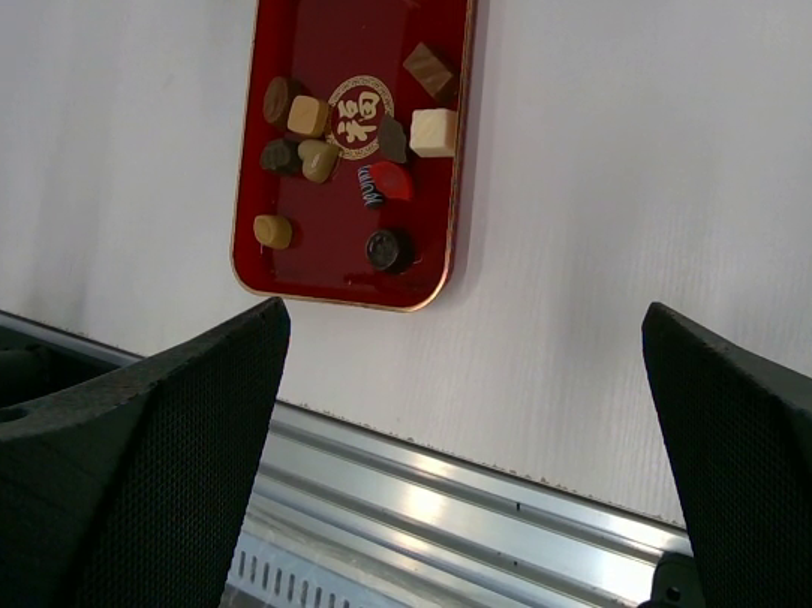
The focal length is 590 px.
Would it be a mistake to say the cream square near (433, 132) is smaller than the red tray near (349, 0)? no
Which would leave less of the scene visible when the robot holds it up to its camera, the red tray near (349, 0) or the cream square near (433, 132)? the red tray
